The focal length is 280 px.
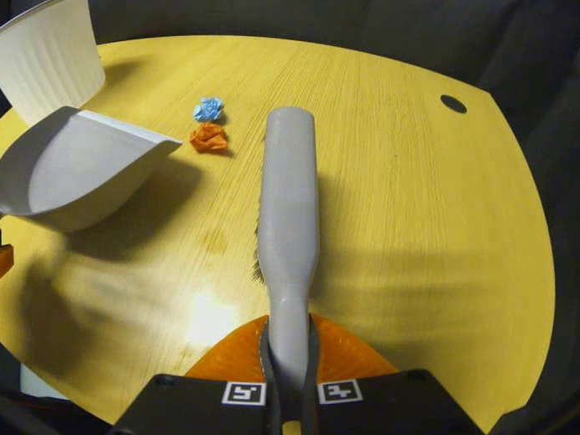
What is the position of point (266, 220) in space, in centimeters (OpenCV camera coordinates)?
(-1.1, 0.2, 13.1)

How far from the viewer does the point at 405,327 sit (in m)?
0.21

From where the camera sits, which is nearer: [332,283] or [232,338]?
[232,338]

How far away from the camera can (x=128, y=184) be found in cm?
20.4

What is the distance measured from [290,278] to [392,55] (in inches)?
24.64

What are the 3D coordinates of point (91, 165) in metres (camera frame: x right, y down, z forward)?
(-0.223, -0.063, 0.237)

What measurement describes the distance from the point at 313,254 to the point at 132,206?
21.8 centimetres

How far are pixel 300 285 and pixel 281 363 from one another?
4.1 centimetres

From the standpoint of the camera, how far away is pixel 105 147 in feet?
0.80

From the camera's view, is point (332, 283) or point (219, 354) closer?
point (219, 354)

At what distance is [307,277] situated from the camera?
12.2 centimetres

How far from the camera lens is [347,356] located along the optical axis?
95mm

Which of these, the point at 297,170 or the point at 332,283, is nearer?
the point at 297,170

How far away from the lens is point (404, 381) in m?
0.07

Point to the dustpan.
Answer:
(77, 165)

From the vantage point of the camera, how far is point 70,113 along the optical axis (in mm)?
253

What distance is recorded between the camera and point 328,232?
0.827 feet

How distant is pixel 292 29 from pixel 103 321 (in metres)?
0.69
